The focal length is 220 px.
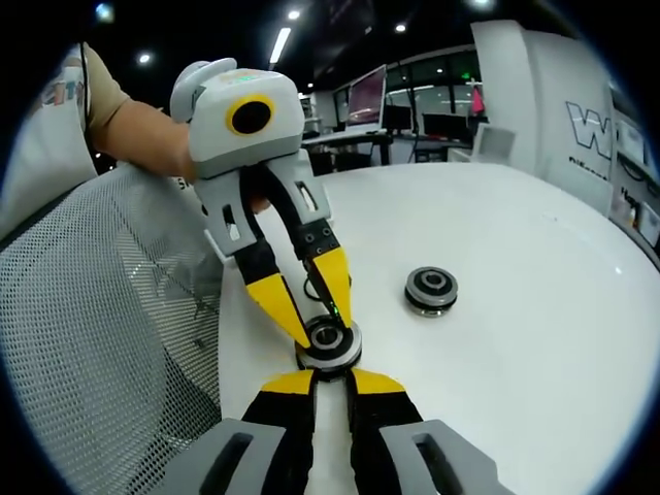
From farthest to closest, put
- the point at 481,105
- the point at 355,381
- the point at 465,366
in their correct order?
the point at 481,105
the point at 465,366
the point at 355,381

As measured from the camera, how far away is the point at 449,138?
179.0 centimetres

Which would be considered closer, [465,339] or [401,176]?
[465,339]

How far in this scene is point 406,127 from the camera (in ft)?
7.302

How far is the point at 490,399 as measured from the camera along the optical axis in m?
0.086

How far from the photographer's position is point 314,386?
87 mm

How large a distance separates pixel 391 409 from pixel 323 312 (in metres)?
0.107

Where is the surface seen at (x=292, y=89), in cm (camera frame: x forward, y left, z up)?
(9.8, 2.4, 10.2)

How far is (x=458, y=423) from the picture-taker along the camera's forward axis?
0.267 feet

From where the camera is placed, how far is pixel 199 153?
0.099m

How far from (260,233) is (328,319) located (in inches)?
2.70

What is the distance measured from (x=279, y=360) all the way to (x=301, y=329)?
3.9cm

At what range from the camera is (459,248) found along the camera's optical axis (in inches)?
8.65

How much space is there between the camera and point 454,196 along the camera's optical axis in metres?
0.362

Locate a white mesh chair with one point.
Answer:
(113, 340)

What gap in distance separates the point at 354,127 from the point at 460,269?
772 mm

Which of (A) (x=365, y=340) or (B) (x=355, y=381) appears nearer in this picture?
(B) (x=355, y=381)

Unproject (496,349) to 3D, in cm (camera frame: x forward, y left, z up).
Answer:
(11.4, -11.7, -6.2)
